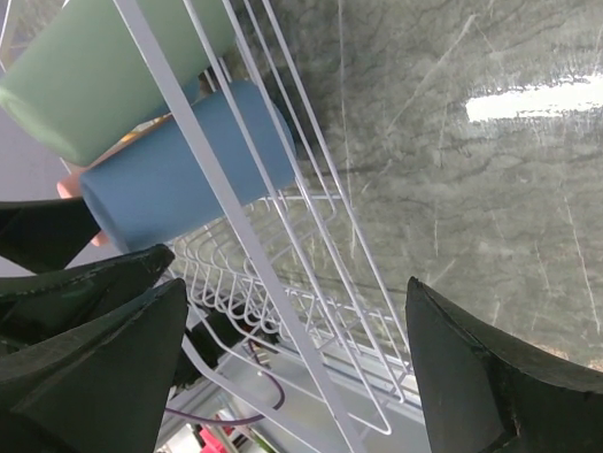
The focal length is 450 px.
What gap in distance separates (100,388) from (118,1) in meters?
0.183

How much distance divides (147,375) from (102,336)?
0.079ft

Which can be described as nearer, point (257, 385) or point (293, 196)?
point (293, 196)

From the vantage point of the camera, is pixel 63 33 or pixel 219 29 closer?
pixel 63 33

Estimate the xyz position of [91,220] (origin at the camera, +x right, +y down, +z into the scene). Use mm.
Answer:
(-150, -5, 324)

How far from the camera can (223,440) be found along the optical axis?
4.980 ft

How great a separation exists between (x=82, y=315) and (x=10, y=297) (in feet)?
0.138

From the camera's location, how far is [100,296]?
0.815 feet

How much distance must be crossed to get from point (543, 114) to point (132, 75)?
0.706ft

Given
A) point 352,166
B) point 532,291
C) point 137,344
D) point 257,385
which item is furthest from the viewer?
point 257,385

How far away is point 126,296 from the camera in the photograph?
0.856 feet

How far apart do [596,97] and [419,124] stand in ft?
0.312

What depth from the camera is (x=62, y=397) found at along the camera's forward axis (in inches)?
2.99

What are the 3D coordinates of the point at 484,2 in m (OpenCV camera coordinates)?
(0.084, -0.103, 0.206)

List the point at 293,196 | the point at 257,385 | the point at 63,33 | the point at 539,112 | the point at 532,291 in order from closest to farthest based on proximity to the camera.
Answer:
the point at 539,112, the point at 63,33, the point at 532,291, the point at 293,196, the point at 257,385

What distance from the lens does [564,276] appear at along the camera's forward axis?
250 millimetres

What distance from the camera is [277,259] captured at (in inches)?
19.80

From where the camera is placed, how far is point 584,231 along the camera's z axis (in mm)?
229

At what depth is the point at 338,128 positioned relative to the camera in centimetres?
32.0

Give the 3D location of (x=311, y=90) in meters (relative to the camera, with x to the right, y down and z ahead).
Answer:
(0.007, -0.096, 0.320)

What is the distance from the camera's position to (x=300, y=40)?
0.990ft

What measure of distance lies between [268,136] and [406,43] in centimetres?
10.6
